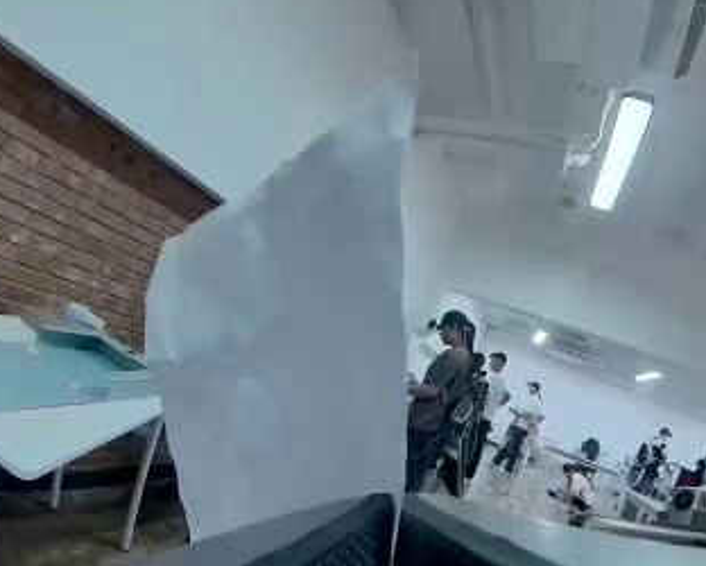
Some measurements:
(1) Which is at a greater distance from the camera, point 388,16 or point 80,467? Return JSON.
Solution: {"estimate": "point 388,16"}
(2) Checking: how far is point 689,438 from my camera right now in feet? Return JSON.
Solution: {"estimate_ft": 11.2}
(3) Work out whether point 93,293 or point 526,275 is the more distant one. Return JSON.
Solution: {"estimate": "point 526,275"}
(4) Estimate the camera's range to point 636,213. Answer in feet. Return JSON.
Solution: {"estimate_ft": 9.0}
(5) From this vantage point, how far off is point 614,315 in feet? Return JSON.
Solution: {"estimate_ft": 10.1}
